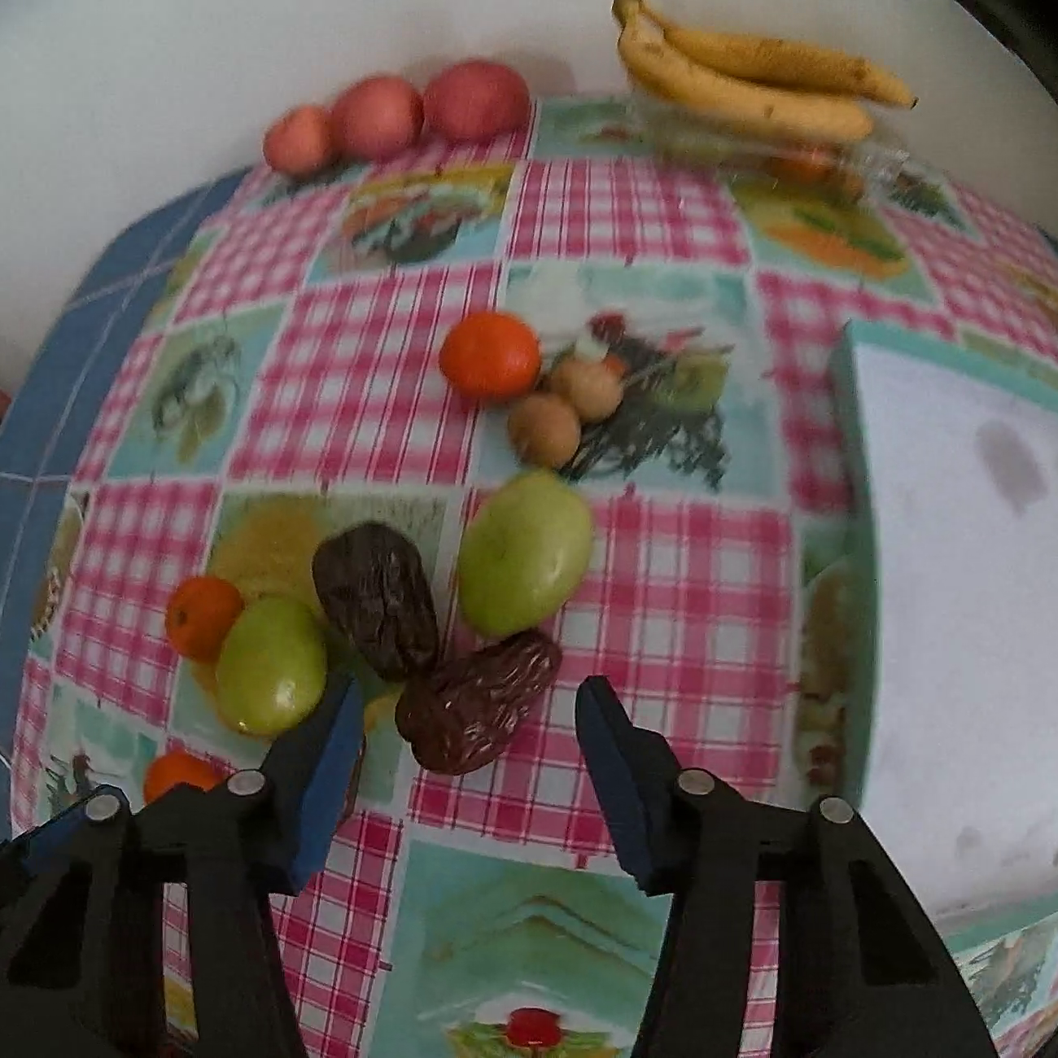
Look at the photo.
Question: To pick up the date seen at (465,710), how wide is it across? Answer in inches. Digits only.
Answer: 1.2

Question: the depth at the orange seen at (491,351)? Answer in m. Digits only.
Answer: 0.170

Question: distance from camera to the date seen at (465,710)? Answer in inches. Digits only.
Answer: 5.5

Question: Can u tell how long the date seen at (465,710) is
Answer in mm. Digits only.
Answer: 50

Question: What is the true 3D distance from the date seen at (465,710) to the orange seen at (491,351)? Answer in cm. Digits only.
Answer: 12.3

